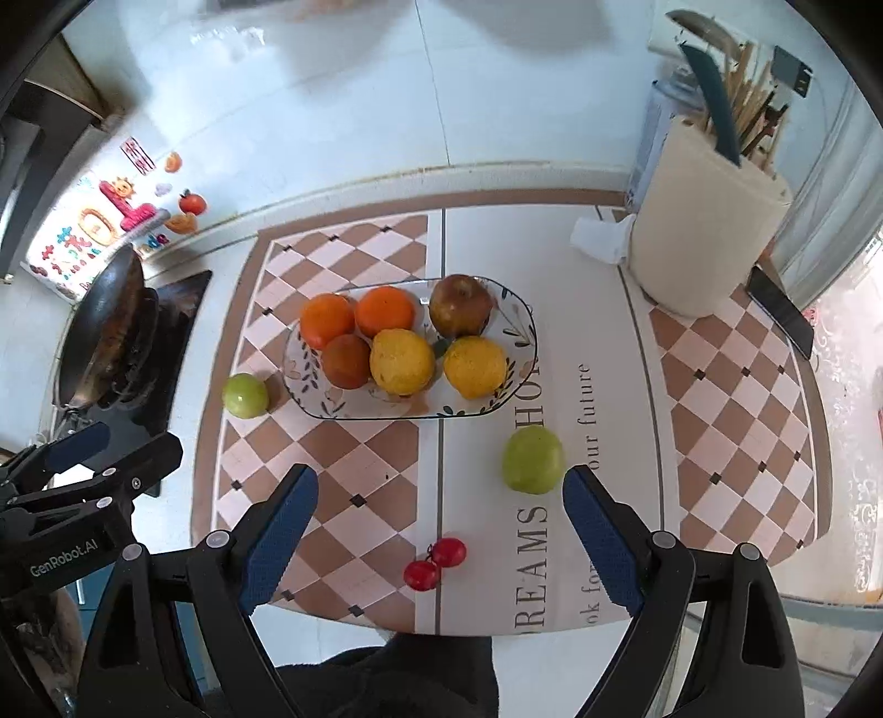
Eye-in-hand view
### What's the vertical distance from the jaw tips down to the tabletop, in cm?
20.0 cm

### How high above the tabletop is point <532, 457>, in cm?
4.7 cm

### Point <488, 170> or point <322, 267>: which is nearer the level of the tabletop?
point <322, 267>

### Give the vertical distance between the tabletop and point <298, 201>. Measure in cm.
4.1 cm

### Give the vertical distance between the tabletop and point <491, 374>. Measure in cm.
5.1 cm

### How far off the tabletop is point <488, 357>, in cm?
5.7 cm

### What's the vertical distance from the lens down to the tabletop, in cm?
33.2 cm

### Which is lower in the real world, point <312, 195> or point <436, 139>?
point <312, 195>

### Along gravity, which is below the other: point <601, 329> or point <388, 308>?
point <601, 329>

